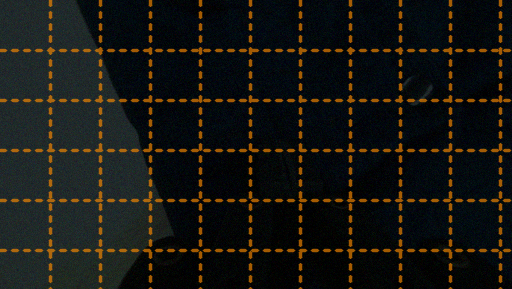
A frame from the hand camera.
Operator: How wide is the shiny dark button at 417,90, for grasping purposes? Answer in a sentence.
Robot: A grasp on the shiny dark button at 417,90 requires a jaw opening of about 1.5 cm.
